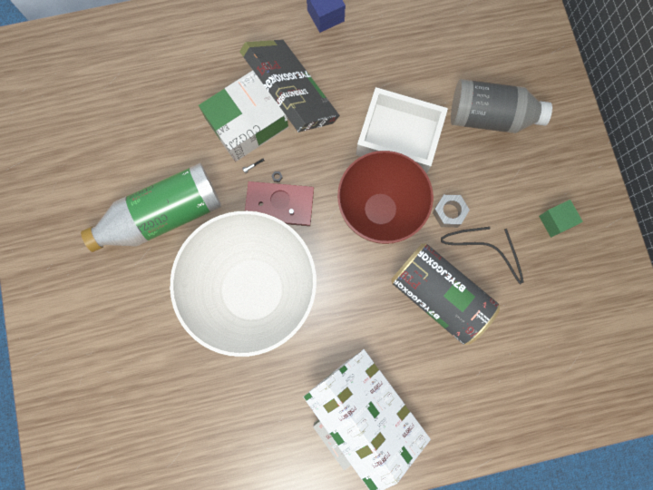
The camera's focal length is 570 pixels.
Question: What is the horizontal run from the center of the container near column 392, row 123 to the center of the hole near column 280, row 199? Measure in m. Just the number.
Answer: 0.183

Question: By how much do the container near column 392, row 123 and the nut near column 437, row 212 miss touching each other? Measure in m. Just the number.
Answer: 0.037

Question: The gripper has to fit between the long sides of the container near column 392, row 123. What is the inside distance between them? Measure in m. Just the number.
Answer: 0.069

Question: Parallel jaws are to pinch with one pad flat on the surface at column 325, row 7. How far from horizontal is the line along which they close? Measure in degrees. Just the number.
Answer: 89

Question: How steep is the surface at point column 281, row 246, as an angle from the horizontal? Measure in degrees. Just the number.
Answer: 59

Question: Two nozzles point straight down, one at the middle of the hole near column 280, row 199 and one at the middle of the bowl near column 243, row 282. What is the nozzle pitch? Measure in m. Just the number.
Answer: 0.123

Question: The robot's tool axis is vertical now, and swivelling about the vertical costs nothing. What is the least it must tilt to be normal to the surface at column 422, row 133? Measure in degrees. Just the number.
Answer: 0

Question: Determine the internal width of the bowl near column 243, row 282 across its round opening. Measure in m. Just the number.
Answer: 0.160

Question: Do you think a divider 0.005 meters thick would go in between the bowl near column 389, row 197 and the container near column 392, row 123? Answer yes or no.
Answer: yes

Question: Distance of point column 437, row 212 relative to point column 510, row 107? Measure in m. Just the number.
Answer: 0.161

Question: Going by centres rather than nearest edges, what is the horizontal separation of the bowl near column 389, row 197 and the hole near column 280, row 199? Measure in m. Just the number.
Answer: 0.133

